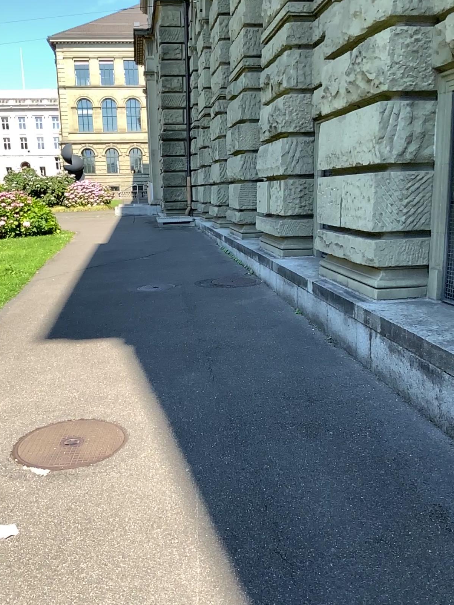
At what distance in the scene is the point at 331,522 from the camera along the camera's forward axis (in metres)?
2.61

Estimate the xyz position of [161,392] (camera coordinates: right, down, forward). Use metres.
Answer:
(-0.47, 0.65, 4.32)

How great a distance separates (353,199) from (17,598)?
383 centimetres

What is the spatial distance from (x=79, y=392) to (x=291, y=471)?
6.52ft

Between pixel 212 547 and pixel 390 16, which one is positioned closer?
pixel 212 547

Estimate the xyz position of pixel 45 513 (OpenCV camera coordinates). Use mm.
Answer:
(-846, 987, 2769)

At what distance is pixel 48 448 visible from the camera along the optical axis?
3417 millimetres

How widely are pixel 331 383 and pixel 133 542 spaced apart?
216cm

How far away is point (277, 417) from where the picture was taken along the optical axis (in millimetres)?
3773

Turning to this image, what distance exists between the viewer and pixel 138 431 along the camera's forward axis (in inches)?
144

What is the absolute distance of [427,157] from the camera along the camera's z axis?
457cm

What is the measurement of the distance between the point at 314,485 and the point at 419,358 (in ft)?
4.12

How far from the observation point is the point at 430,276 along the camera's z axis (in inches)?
186

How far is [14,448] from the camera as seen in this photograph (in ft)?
11.3

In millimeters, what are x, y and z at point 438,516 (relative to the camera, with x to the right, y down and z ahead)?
(919, 931, 2621)

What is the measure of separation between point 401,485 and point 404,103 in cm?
294

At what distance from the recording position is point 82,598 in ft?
7.22

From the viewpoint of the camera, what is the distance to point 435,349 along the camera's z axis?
11.6 feet

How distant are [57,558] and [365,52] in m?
4.13
